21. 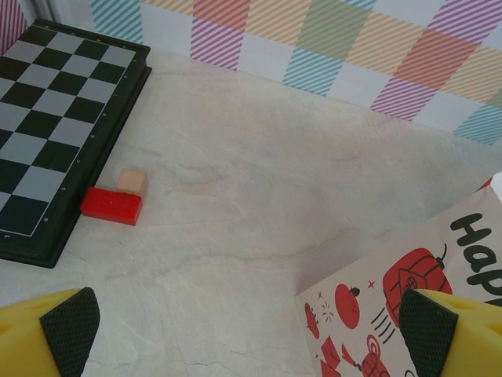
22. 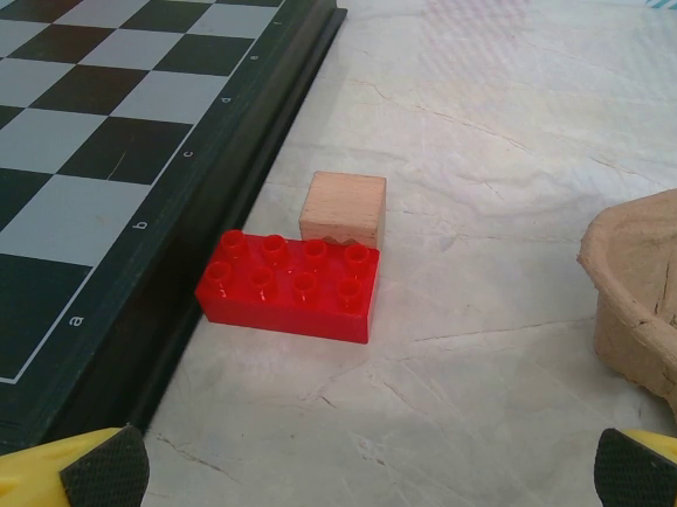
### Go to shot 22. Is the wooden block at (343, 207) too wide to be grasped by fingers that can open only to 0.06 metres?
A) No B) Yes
A) No

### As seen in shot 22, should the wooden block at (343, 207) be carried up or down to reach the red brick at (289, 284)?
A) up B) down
B) down

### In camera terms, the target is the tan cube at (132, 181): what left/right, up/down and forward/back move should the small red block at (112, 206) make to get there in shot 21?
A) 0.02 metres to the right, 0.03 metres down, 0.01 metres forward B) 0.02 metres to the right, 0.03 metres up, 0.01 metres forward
B) 0.02 metres to the right, 0.03 metres up, 0.01 metres forward

